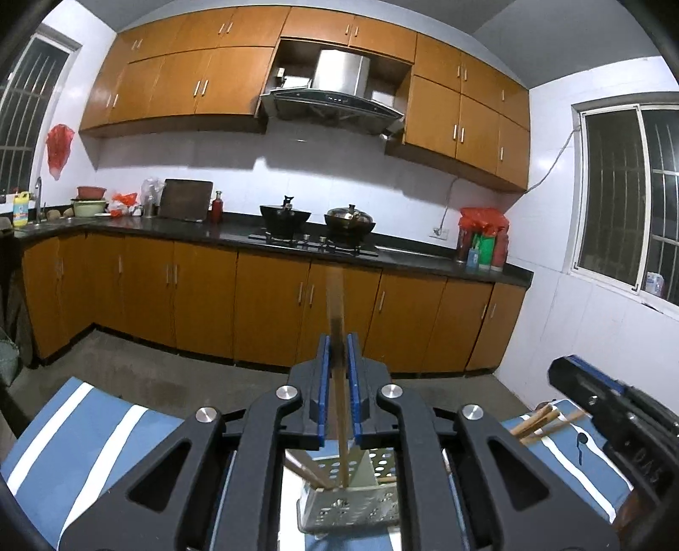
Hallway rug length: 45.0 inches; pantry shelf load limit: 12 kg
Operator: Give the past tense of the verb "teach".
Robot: Taught
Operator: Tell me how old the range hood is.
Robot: I can't tell the range hood's age from a photo.
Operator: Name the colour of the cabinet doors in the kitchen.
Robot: Orange-brown
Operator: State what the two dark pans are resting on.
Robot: The gas stove
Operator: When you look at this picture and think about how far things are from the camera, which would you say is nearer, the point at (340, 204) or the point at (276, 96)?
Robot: the point at (276, 96)
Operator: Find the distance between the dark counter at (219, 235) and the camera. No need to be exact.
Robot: 1.3m
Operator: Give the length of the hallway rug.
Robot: 45.0 inches
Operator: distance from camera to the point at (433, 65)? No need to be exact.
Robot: 1.3m
